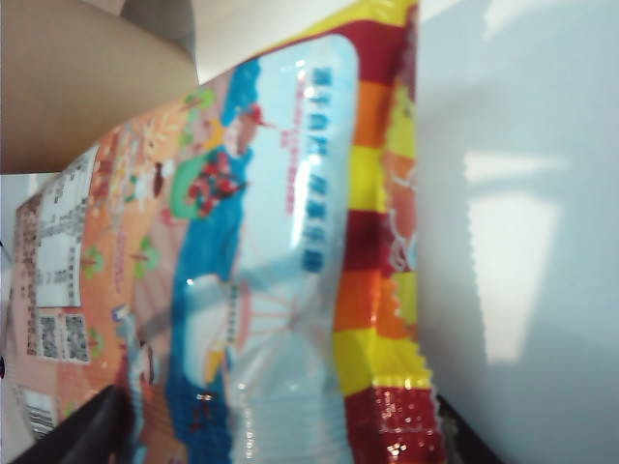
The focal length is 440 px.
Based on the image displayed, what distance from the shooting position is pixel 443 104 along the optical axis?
0.105 metres

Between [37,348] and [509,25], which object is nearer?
[509,25]

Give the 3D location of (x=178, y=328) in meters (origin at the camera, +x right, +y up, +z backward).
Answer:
(-0.025, -0.018, -0.080)

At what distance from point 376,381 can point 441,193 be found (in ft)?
0.169

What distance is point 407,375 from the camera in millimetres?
72

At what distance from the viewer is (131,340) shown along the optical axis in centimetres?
9.2

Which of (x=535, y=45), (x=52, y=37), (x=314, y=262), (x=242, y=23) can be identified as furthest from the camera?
(x=242, y=23)

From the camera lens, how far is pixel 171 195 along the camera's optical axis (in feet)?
0.292

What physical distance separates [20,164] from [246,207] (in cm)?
10.5

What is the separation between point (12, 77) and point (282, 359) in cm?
11.1

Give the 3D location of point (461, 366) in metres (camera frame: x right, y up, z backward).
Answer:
(0.034, -0.032, -0.103)

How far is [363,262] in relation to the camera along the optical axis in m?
0.073

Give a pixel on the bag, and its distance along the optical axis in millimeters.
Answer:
[290,242], 71 millimeters

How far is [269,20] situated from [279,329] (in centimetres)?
11.4

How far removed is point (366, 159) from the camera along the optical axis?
0.073 m

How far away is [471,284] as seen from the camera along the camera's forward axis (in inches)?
3.98

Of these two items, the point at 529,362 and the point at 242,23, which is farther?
the point at 242,23

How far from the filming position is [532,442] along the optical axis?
3.66 inches
